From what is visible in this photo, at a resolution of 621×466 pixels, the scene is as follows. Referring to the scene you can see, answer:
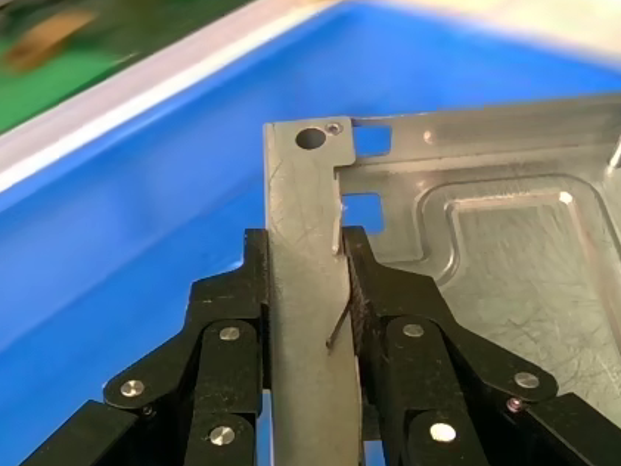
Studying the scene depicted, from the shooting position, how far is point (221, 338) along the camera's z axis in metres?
0.119

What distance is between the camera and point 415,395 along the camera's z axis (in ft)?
0.341

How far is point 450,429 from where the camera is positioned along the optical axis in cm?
9.7

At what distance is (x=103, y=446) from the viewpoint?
93 mm

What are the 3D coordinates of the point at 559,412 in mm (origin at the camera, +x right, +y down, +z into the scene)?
(38, 28, 102)

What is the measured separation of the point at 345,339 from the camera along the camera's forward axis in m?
0.145

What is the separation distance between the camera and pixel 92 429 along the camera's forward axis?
95mm

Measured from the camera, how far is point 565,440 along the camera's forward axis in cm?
9.6

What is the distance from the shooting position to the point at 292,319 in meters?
0.148

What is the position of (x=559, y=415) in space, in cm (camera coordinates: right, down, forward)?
(3.8, 2.8, 10.2)

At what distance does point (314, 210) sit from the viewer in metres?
0.166

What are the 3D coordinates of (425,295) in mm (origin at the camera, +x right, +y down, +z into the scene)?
(23, 13, 133)

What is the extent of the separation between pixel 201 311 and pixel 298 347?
0.026m
